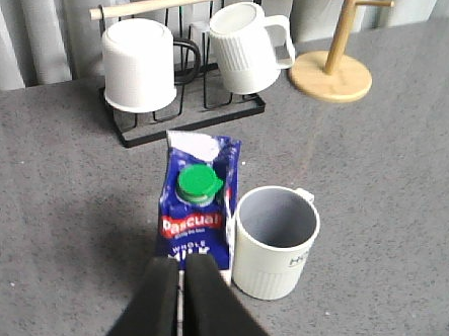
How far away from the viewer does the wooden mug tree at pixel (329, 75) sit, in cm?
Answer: approx. 81.8cm
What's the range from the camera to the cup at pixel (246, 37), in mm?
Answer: approx. 630mm
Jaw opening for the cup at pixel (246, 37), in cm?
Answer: approx. 10.0cm
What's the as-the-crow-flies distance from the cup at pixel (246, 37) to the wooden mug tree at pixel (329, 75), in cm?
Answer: approx. 24.5cm
